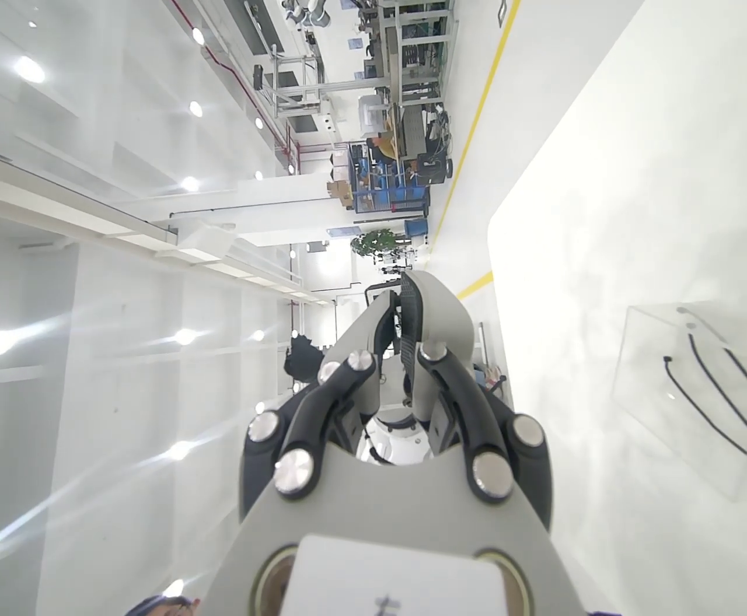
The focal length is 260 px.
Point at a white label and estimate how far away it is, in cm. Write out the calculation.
Position in the image: (338, 576)
Edge pixels: (291, 575), (501, 575)
Size in pixels = 501 - 291 = 210 px
Real size ~ 3.7 cm
Distance = focal length * real size / size in pixels = 260 * 3.7 / 210 = 4.6 cm
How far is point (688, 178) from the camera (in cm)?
19.7
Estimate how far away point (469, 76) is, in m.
2.554
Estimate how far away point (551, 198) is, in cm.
37.5
